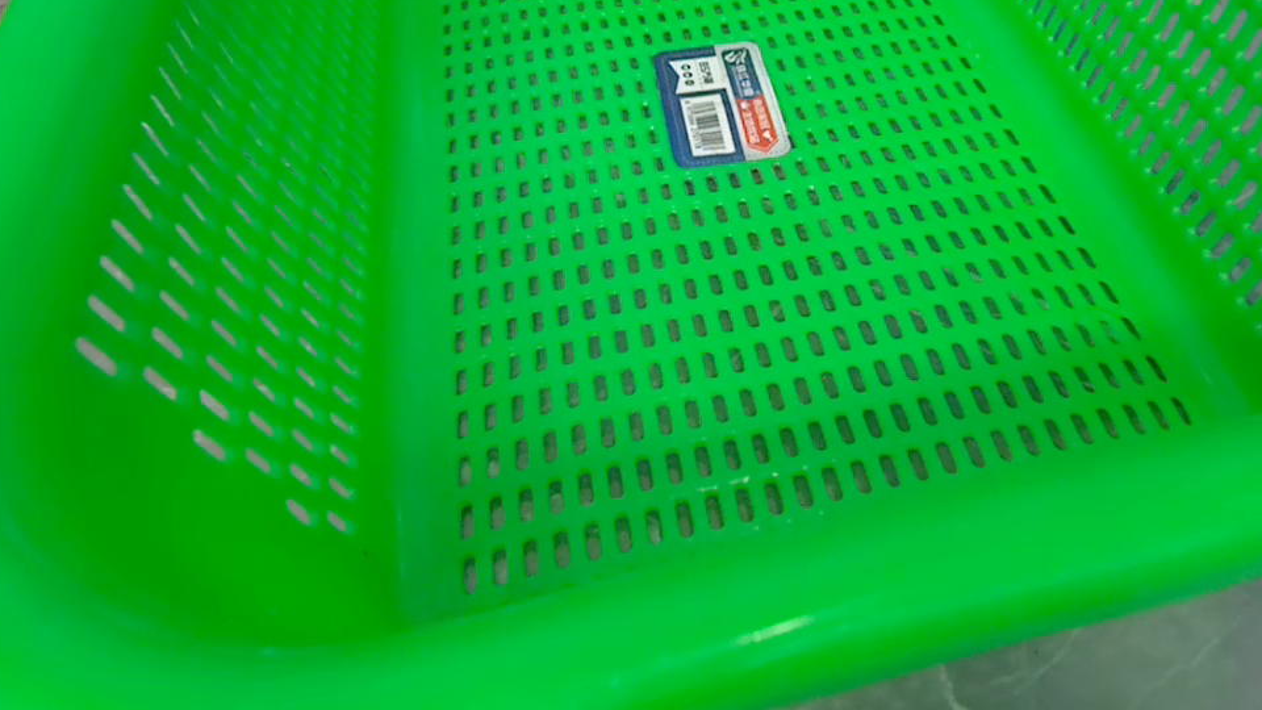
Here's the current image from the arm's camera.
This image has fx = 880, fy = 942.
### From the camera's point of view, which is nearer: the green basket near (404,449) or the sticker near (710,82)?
The green basket.

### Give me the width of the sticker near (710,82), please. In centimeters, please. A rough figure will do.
Approx. 4cm.

